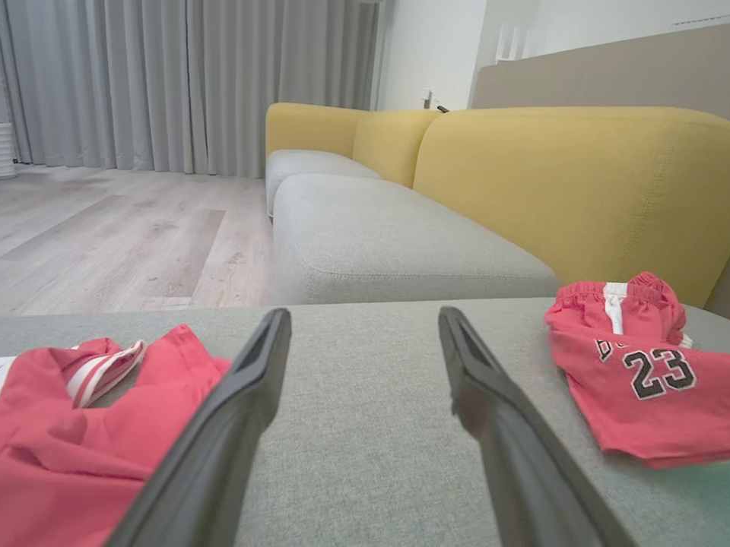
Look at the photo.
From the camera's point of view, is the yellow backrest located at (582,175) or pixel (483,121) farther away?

pixel (483,121)

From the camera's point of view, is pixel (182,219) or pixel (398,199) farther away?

pixel (182,219)

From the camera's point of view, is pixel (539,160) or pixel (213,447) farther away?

pixel (539,160)

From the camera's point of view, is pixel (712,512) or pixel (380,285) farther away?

pixel (380,285)

